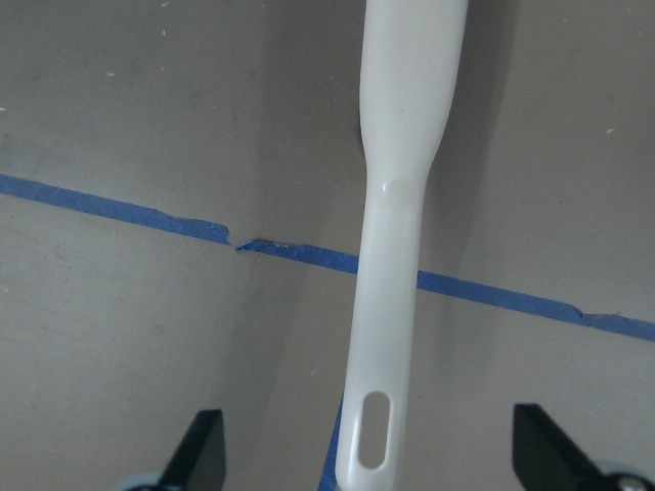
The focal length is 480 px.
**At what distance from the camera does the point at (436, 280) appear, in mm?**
Maybe 250 mm.

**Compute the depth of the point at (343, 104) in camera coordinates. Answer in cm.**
23.5 cm or so.

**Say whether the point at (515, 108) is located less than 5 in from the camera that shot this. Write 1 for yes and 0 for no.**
0

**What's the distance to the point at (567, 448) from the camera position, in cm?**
Maybe 11.7 cm.

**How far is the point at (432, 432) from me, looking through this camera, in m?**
About 0.265 m from the camera.

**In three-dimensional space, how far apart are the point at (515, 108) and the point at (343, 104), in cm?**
I get 8.5 cm.

